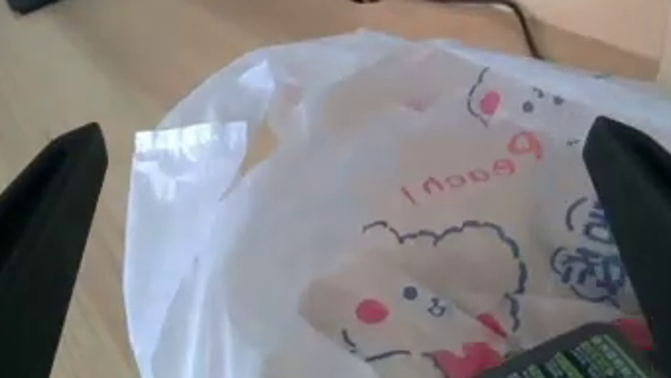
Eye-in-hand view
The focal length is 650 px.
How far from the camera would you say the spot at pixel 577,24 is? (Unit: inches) 19.4in
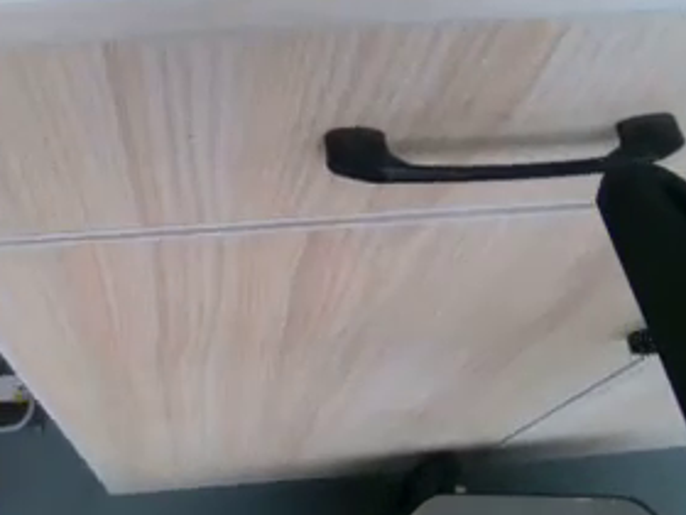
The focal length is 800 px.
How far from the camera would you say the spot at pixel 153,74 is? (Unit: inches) 9.2in
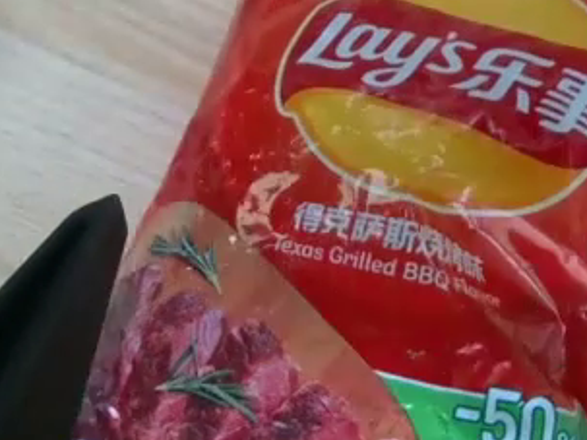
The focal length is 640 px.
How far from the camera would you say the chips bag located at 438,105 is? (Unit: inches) 5.3in
